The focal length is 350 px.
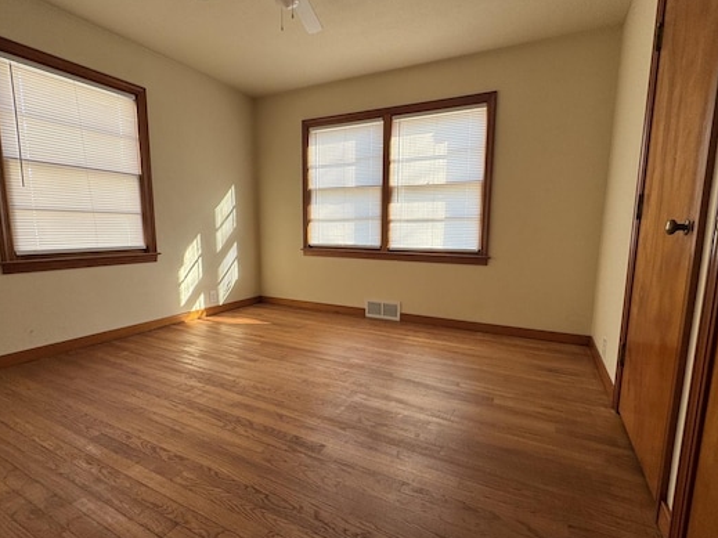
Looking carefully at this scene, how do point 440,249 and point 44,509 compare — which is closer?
point 44,509

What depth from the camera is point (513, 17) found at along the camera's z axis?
2.76 m

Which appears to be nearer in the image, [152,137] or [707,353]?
[707,353]

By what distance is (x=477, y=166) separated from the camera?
342 centimetres

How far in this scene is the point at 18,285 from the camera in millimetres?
2656

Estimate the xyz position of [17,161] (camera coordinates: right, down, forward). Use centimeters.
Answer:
(-253, -79, 264)

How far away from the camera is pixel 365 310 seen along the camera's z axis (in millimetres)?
4126

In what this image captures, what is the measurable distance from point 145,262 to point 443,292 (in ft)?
9.96

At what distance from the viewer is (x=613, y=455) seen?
5.14 feet

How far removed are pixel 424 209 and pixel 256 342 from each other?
217 cm

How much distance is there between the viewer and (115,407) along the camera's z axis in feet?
6.63

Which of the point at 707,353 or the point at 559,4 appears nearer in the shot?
the point at 707,353

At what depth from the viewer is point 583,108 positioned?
9.74ft

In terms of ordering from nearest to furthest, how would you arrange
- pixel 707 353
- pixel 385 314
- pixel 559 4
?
1. pixel 707 353
2. pixel 559 4
3. pixel 385 314

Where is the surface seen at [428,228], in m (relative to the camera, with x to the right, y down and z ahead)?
(0.75, -0.42, 3.72)

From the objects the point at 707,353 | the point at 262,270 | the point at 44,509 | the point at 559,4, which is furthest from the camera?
the point at 262,270

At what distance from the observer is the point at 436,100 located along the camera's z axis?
3.53 m

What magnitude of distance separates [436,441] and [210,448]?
1087mm

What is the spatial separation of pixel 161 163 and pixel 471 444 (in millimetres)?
3711

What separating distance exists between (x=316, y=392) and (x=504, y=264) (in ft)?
7.27

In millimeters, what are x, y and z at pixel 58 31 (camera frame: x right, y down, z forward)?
(-2329, -1841, 2794)

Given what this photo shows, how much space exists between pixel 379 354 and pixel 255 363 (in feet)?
3.28

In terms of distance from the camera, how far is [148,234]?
3.51 m
